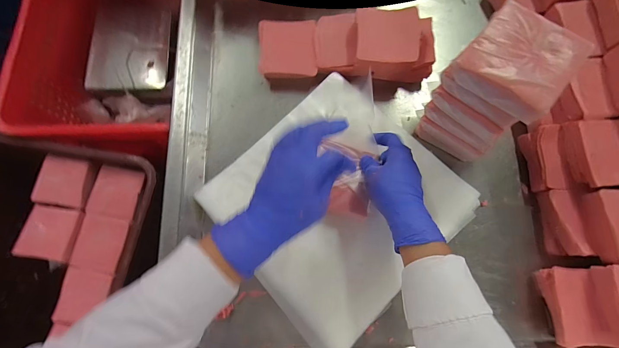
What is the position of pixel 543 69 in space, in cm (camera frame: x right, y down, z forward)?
(21.0, -9.4, 26.5)

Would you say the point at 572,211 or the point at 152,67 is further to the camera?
the point at 152,67

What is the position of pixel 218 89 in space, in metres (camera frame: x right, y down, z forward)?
(-0.145, -0.135, 0.470)

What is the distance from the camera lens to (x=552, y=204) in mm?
397

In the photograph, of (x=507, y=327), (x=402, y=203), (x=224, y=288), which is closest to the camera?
(x=224, y=288)

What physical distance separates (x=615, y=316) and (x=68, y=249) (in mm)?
800

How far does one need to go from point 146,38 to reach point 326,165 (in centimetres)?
70.2

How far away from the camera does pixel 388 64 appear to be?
1.409 ft

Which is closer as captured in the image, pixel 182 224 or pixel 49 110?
pixel 182 224

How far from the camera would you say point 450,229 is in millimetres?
399

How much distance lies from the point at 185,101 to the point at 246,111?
9.1 centimetres

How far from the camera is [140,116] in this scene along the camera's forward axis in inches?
26.73

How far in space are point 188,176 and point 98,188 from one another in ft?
0.839

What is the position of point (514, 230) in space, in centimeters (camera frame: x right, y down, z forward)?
(29.4, 8.1, 42.1)

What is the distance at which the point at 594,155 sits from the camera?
377mm

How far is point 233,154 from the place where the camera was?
17.90 inches

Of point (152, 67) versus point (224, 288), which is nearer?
point (224, 288)

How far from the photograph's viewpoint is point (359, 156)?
39.5cm

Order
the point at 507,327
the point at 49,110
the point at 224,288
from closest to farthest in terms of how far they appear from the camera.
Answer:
the point at 224,288 < the point at 507,327 < the point at 49,110

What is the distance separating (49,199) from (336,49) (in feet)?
1.862

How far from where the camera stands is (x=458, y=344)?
0.798 ft

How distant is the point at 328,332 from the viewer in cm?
36.8

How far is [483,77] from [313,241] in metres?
0.270
